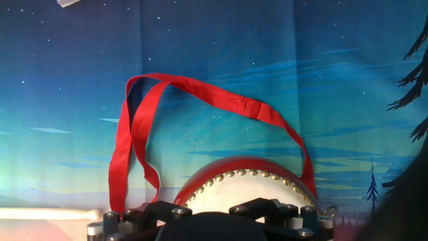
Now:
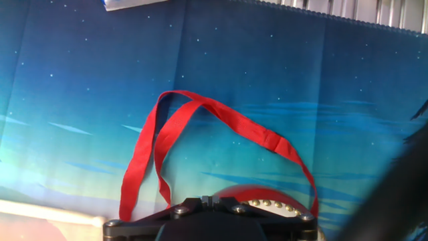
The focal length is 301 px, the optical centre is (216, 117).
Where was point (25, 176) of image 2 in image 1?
[18, 182]
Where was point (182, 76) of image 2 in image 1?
[149, 59]
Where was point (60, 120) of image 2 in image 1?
[39, 124]
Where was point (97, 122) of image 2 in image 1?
[74, 119]
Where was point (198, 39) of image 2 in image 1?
[158, 17]
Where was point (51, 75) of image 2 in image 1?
[22, 81]
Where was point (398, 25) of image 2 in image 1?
out of view
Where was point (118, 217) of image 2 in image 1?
[110, 209]
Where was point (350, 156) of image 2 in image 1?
[340, 110]
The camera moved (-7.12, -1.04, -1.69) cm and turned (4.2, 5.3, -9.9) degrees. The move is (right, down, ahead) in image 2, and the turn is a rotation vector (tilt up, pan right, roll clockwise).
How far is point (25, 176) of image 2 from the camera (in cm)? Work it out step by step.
Match in image 1: (18, 182)
Lens distortion: small
With the camera's turn undone = (18, 182) rotated by (-4.2, -5.3, 9.9) degrees = (-39, 170)
Shift in x = -39 − 25 = -64 px
Pixels from centre = -39 − 216 = -255 px
Depth = (focal length × move right − pixels from centre × move ahead) / shift = (301 × (-7.12) − (-255) × (-1.69)) / (-64) = (-2143.12 − 430.95) / (-64) = -2574.07 / (-64) = 40.2 cm
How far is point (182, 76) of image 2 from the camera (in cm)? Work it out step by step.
Match in image 1: (149, 59)
Lens distortion: small
With the camera's turn undone = (149, 59) rotated by (-4.2, -5.3, 9.9) degrees = (130, 67)
Shift in x = 130 − 182 = -52 px
Pixels from centre = 130 − 216 = -86 px
Depth = (focal length × move right − pixels from centre × move ahead) / shift = (301 × (-7.12) − (-86) × (-1.69)) / (-52) = (-2143.12 − 145.34) / (-52) = -2288.46 / (-52) = 44.0 cm
